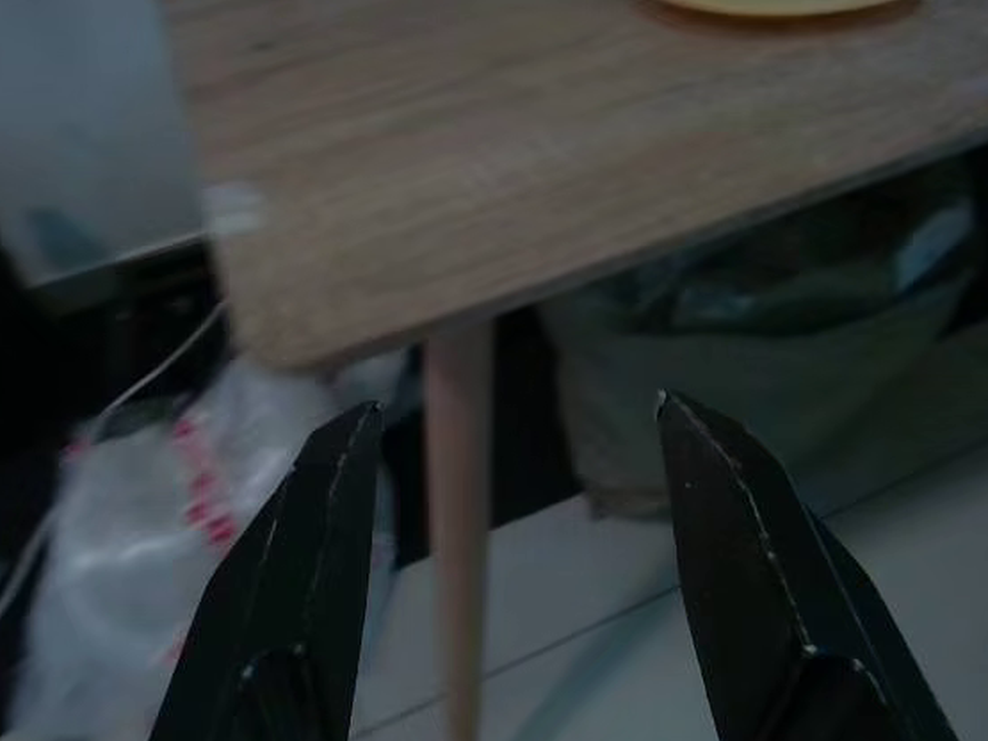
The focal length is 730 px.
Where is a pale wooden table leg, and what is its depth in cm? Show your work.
Pixel: (461, 512)
Edge pixels: (429, 538), (488, 538)
Apparent size = 488 - 429 = 59 px
True size ≈ 3.8 cm
Distance = focal length × true size / apparent size = 730 × 3.8 / 59 = 47.0 cm
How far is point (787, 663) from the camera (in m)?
0.069
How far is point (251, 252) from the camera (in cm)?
34.4
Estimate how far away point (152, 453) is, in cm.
91.8
